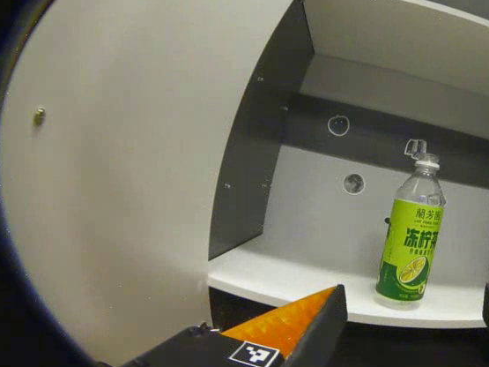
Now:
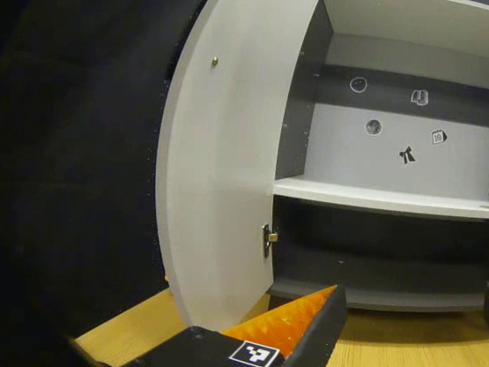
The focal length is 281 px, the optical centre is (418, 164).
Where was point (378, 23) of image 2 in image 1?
[373, 45]
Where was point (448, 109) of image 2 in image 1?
[448, 166]
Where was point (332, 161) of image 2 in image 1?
[297, 226]
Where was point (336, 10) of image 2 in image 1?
[320, 19]
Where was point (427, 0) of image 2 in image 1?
[446, 18]
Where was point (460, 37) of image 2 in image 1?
[476, 73]
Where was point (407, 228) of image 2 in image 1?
hidden
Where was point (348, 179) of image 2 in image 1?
[317, 246]
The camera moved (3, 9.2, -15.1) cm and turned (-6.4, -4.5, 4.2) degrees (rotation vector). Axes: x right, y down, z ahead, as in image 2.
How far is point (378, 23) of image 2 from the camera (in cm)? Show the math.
In image 1: (373, 45)
Lens distortion: too large to triangulate
Depth by eye ≈ 58.6 cm
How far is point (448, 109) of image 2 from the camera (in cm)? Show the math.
In image 1: (448, 166)
Lens distortion: too large to triangulate
Depth by eye ≈ 69.7 cm
